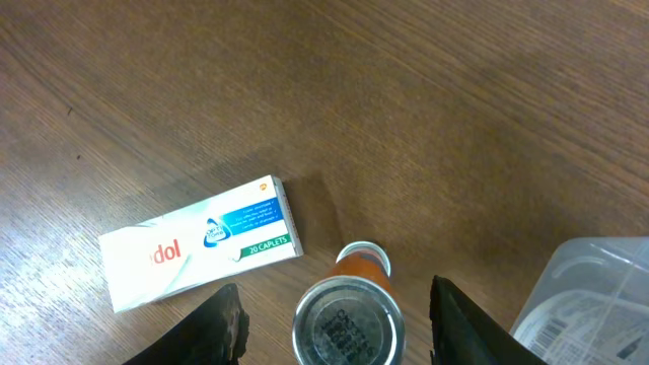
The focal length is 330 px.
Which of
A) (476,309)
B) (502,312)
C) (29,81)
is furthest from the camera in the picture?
(29,81)

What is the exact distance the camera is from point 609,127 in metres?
0.202

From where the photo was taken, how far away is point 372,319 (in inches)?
3.01

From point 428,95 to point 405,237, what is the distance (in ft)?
0.314

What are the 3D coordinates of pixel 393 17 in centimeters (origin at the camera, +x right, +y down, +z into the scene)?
(5.1, -11.6, 23.1)

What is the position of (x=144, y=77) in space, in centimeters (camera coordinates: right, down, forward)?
(-13.7, -8.0, 25.2)

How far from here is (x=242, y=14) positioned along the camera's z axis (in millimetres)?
248

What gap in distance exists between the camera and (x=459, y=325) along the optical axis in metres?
0.069

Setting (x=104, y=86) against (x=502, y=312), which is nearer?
(x=502, y=312)

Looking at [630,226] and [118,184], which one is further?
[118,184]

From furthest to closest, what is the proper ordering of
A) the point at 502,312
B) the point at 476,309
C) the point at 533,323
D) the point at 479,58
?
the point at 479,58
the point at 502,312
the point at 533,323
the point at 476,309

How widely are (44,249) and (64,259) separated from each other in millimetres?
19

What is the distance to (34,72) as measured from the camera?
0.874ft

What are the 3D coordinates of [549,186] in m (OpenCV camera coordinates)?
(0.141, 0.003, 0.203)

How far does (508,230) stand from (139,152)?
260 millimetres

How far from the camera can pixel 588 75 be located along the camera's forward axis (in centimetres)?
20.8

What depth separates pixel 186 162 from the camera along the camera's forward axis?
0.780 feet

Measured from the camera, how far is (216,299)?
0.081m

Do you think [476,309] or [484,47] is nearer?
[476,309]

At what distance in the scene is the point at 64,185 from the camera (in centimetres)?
24.9

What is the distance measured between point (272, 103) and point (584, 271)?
0.712ft

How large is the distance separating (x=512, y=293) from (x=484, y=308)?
1.9 cm
